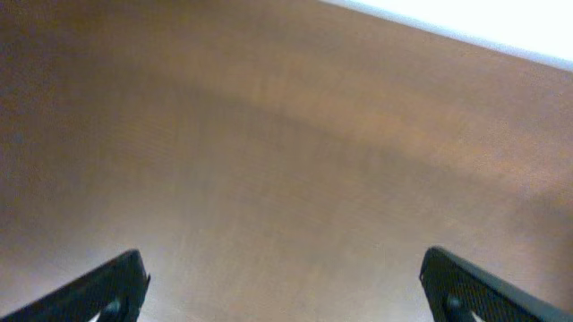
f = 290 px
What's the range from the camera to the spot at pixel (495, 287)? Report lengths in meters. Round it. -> 0.07 meters
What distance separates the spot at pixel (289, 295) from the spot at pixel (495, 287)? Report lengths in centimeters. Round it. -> 28 centimeters
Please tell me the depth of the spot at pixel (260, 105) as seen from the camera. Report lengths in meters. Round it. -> 0.34 meters
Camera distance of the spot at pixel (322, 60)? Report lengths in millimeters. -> 336 millimeters
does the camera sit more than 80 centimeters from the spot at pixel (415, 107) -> no
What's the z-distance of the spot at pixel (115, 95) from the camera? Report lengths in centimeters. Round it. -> 35 centimeters
